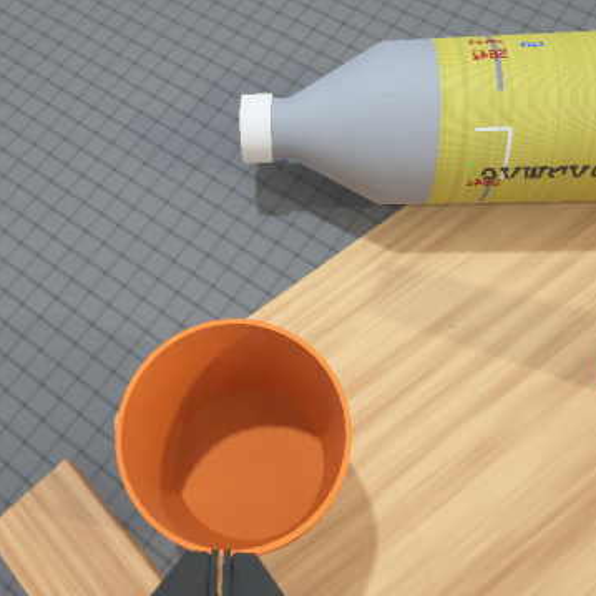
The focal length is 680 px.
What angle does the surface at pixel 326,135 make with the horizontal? 53 deg
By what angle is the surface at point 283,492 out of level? 0 deg
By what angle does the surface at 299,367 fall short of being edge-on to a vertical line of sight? 3 deg
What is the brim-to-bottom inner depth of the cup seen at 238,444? 6.4 cm
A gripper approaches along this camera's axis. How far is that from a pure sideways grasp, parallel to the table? 68 deg
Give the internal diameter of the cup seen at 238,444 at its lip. 7.2 cm
